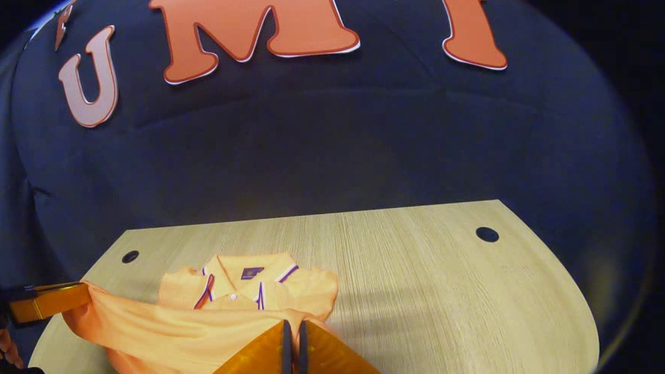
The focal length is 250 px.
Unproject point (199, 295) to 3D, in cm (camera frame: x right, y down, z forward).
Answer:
(-21.0, 19.4, 31.1)

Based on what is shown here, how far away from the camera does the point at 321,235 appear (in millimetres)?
477

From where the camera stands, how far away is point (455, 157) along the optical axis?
1.555 ft

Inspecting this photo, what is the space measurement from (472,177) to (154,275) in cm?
73.6

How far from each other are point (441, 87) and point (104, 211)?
2.940ft

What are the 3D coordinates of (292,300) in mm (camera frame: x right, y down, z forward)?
(-53, 184, 313)

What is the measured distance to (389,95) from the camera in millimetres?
398

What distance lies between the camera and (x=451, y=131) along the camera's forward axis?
43.9 centimetres

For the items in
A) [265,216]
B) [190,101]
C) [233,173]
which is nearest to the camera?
[190,101]

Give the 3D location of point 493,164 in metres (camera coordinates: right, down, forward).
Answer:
(0.381, -0.076, 0.482)

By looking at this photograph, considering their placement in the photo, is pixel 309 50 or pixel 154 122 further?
pixel 154 122

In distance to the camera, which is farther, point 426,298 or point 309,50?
point 309,50

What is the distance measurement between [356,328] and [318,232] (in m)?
0.25

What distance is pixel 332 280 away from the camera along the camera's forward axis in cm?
34.3

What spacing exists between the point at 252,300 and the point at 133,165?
0.46 m

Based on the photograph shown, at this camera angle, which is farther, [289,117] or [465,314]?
[289,117]

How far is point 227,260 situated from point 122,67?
0.52m

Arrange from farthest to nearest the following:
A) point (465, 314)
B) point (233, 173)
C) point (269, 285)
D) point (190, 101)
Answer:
point (233, 173) > point (190, 101) > point (269, 285) > point (465, 314)

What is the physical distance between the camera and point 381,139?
45.2 cm

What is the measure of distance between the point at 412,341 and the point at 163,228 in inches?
25.90

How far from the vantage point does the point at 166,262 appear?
1.328ft

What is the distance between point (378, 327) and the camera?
26.4 cm

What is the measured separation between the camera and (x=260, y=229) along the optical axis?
0.52 m
